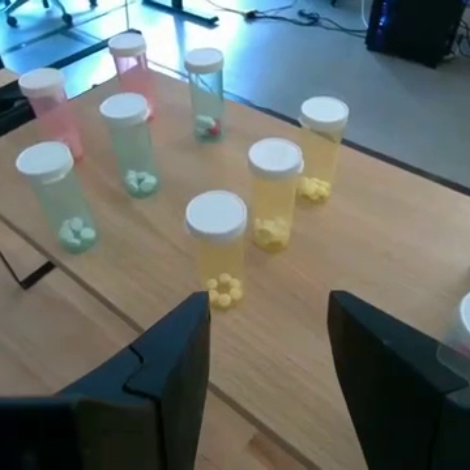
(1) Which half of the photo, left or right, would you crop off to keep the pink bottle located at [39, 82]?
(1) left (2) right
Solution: (2) right
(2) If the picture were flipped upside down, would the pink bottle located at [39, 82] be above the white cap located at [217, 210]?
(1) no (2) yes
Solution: (1) no
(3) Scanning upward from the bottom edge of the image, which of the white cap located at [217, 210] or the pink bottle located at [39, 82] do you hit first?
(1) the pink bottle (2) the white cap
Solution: (2) the white cap
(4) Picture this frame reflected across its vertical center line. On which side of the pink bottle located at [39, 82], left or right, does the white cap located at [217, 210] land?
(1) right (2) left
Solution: (2) left
